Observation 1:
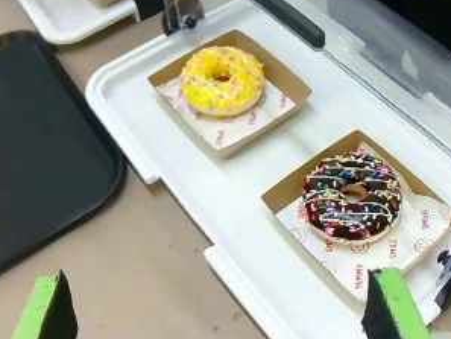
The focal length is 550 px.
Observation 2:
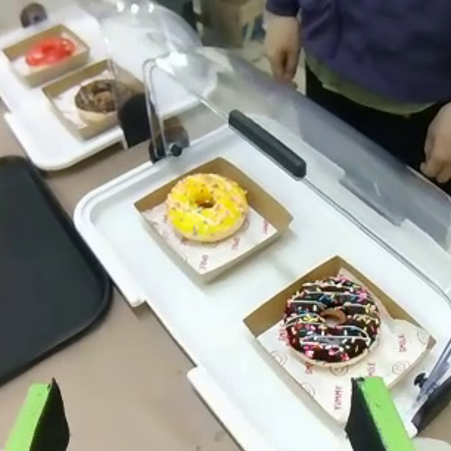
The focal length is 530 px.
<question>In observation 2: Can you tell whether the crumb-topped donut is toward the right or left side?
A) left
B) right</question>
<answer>B) right</answer>
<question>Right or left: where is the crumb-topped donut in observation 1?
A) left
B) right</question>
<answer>B) right</answer>
